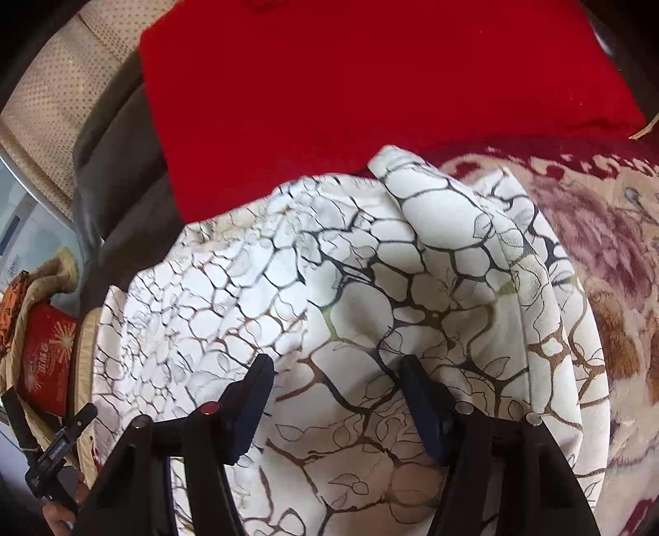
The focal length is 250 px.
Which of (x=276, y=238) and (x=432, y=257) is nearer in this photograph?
(x=432, y=257)

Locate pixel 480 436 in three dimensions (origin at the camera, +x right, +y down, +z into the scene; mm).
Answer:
(44, 45, 57)

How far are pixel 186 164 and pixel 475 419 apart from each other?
44.8 cm

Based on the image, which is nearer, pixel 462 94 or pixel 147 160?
pixel 462 94

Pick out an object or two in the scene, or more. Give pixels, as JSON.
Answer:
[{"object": "white patterned garment", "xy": [350, 288]}]

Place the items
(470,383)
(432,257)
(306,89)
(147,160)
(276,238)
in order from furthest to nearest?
(147,160) > (306,89) > (276,238) > (432,257) > (470,383)

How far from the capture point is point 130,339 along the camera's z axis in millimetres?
235

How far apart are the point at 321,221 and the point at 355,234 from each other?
1.31 inches

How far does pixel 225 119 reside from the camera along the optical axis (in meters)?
0.283

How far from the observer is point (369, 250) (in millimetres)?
148

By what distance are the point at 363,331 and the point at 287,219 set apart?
0.118 metres

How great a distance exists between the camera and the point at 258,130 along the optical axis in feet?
0.948

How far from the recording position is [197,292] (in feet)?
0.726

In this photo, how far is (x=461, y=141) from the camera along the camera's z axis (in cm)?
23.6

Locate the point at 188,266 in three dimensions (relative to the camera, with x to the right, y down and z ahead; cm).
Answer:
(-16.4, -2.5, 25.0)

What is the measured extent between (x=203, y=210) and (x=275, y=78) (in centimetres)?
23.2

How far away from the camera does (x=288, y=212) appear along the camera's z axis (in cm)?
20.3

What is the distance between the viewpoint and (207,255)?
24.5 centimetres
